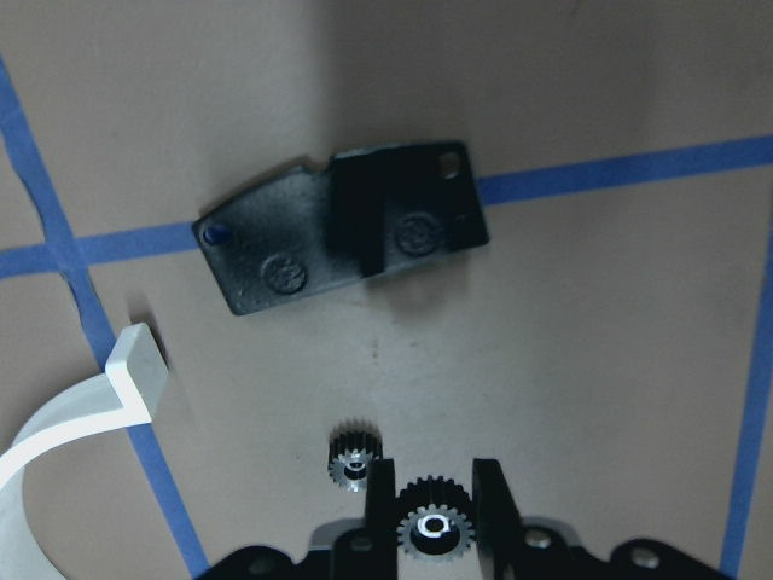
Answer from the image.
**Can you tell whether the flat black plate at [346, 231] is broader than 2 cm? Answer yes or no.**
yes

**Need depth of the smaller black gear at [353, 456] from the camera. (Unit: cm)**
around 20.6 cm

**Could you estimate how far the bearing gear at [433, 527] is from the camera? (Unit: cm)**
around 15.0 cm

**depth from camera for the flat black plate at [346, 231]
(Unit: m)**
around 0.171 m

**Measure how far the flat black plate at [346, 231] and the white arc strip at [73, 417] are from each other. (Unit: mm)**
around 108 mm

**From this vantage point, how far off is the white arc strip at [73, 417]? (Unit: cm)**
around 18.1 cm

